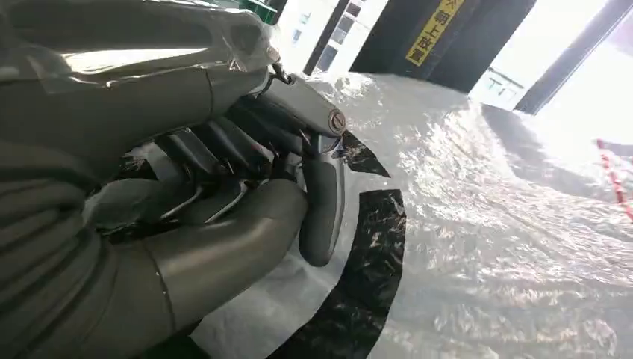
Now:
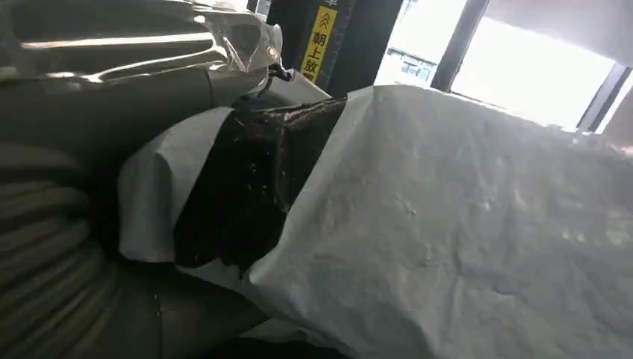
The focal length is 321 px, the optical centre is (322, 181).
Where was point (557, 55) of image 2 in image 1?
out of view
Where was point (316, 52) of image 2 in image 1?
[434, 30]
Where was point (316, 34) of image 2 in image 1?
[440, 12]
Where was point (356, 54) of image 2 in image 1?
[474, 40]
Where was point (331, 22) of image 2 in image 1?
[458, 3]
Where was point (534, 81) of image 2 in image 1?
out of view
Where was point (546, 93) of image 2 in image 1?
out of view
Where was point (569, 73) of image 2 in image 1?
out of view
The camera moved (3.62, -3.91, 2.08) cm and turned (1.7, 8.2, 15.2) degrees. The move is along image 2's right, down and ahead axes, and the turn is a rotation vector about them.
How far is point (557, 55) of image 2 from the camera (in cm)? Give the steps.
Same point in image 1: out of view, so can't triangulate
Depth by eye ≈ 218.9 cm
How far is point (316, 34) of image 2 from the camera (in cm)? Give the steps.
Same point in image 1: (440, 12)
Lens distortion: small
Corrected for the turn = (440, 12) rotated by (-1.7, -8.2, -15.2) degrees = (345, 11)
Shift in x = 345 − 316 = 29 px
Pixels from centre = 345 − 322 = 23 px
Depth = (focal length × move right − pixels from centre × move ahead) ÷ shift = (321 × 3.62 − 23 × 2.08) ÷ 29 = (1162.02 − 47.84) ÷ 29 = 1114.18 ÷ 29 = 38.4 cm
